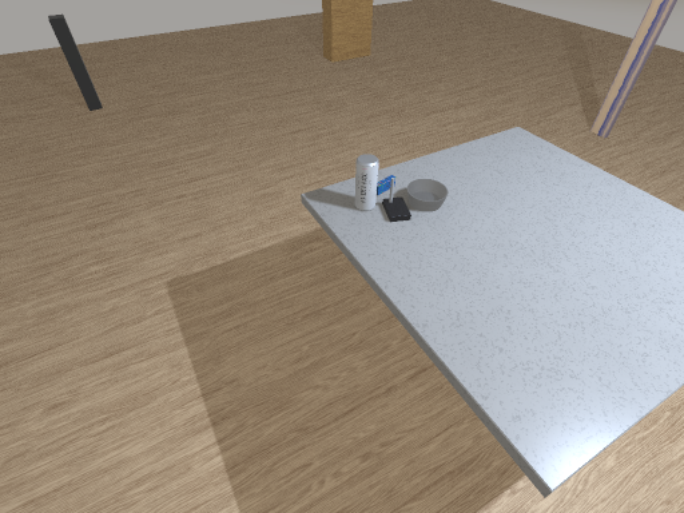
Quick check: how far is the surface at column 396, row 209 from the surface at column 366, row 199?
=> about 0.077 m
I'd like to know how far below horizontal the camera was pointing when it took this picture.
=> about 44 degrees
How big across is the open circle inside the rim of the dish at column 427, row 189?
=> about 0.096 m
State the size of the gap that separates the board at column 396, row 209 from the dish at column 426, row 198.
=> about 0.013 m
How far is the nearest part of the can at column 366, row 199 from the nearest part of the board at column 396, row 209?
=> about 0.019 m
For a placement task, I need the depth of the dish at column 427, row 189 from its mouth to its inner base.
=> about 0.033 m
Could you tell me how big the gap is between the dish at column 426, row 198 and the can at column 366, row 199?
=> about 0.080 m
